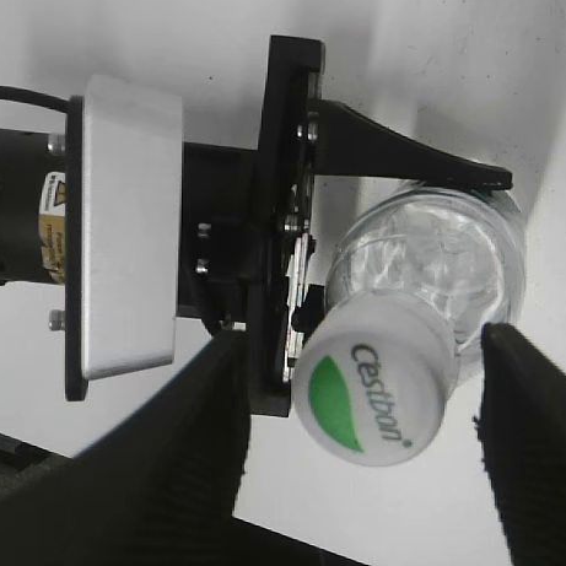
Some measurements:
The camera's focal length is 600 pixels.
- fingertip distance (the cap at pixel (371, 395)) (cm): 0.6
